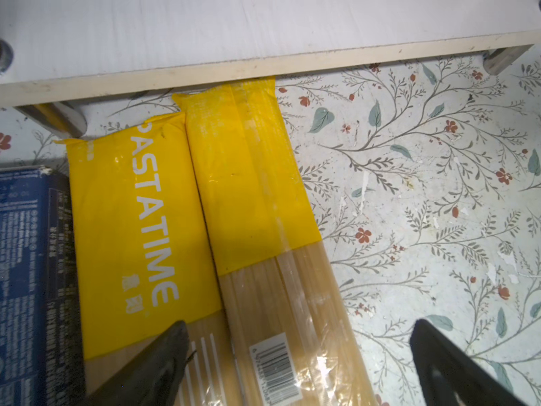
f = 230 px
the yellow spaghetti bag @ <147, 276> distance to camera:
14 centimetres.
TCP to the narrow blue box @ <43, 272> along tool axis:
4 centimetres.
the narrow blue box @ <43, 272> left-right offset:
15 centimetres to the left.
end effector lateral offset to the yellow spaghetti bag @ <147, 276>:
10 centimetres to the left.
